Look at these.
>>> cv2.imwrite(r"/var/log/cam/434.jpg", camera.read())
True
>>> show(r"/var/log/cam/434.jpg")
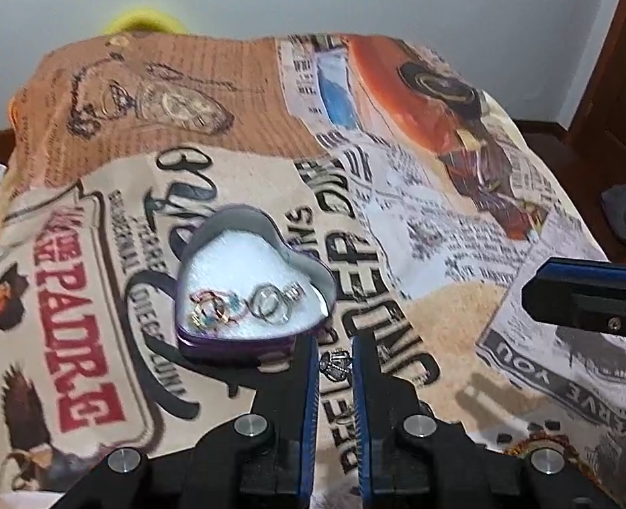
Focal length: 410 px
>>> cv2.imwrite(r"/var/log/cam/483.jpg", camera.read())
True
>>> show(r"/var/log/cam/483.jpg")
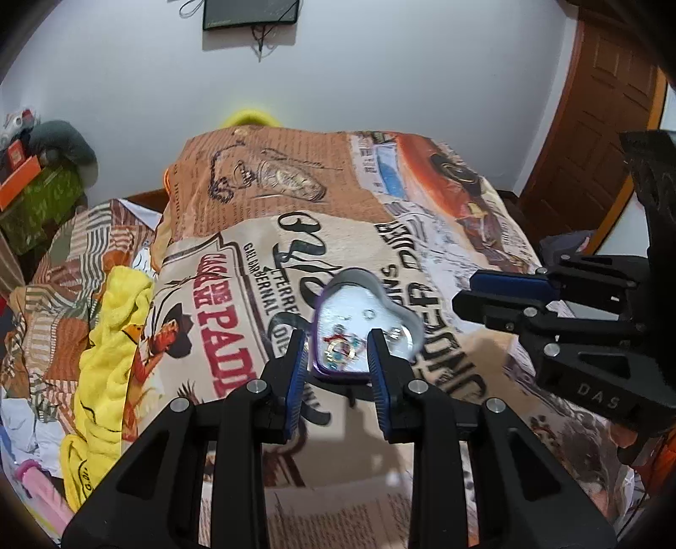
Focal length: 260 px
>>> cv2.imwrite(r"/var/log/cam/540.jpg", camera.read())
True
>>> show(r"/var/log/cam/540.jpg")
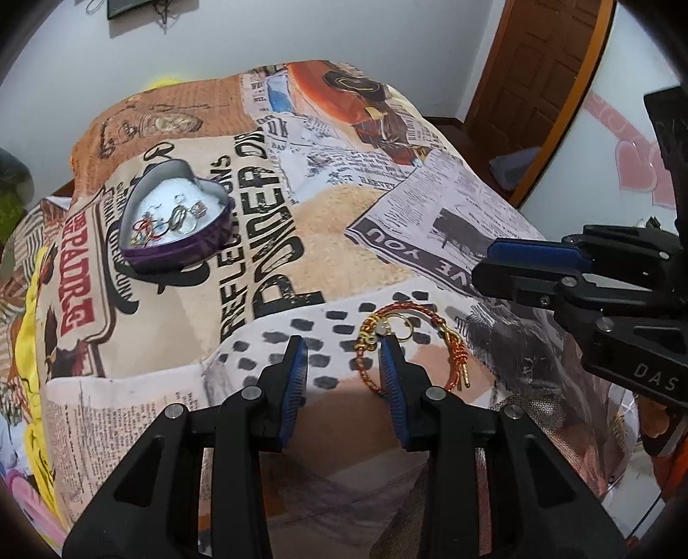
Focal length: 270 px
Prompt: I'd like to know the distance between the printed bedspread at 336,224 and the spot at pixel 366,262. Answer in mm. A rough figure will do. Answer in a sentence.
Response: In the real scene, the printed bedspread at 336,224 and the spot at pixel 366,262 are separated by 41 mm, point to point.

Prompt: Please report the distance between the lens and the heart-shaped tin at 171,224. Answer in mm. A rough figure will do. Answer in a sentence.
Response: The photo places the heart-shaped tin at 171,224 at a depth of 176 mm.

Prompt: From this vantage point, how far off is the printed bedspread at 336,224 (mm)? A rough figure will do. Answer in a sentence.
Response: The camera's distance to the printed bedspread at 336,224 comes out to 193 mm.

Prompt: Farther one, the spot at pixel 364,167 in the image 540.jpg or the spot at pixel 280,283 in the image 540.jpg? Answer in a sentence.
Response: Between the spot at pixel 364,167 in the image 540.jpg and the spot at pixel 280,283 in the image 540.jpg, the greater distance from the camera belongs to the spot at pixel 364,167 in the image 540.jpg.

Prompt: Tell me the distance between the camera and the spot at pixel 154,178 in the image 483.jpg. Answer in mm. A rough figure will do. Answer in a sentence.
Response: The photo places the spot at pixel 154,178 in the image 483.jpg at a depth of 1067 mm.

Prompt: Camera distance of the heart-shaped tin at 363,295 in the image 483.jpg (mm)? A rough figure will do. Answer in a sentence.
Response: The estimated depth of the heart-shaped tin at 363,295 in the image 483.jpg from the camera is 242 mm.

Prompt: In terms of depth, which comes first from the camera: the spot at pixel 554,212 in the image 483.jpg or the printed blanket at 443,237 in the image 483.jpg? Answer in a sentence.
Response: Of the spot at pixel 554,212 in the image 483.jpg and the printed blanket at 443,237 in the image 483.jpg, the shallower in depth is the printed blanket at 443,237 in the image 483.jpg.

